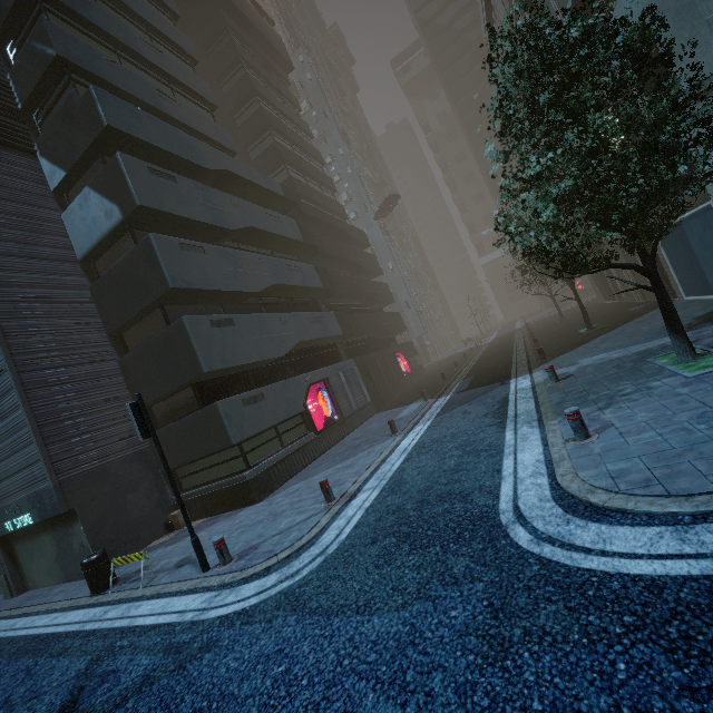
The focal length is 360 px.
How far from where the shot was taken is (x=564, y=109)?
6.74 meters

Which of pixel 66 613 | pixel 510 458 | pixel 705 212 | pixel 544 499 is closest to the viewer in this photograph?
pixel 544 499

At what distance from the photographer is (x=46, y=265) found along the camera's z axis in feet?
40.9

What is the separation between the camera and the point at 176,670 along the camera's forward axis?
4.61 metres

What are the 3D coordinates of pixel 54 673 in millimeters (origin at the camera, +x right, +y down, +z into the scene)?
(-5011, 5251, 5906)

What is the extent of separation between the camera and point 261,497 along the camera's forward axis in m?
11.4

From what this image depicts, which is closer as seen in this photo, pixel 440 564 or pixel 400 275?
pixel 440 564

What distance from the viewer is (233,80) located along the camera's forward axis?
28859 mm

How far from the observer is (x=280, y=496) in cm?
1104

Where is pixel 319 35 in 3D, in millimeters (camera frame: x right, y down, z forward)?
(-7897, -68012, 75438)

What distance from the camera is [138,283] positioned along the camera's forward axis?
1230cm

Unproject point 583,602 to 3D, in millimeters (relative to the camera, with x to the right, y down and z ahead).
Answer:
(1994, 2160, 3135)

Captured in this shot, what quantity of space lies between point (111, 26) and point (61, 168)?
7811mm

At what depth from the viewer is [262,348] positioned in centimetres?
1434

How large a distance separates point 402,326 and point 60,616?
1133 inches

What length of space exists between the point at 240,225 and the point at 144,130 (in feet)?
15.2

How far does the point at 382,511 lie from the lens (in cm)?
681

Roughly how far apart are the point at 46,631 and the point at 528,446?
11.3 meters

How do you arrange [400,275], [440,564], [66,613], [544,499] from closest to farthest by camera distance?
[440,564], [544,499], [66,613], [400,275]

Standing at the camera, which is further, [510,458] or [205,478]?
[205,478]

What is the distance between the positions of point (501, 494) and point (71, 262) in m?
16.0

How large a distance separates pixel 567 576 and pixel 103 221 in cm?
1595
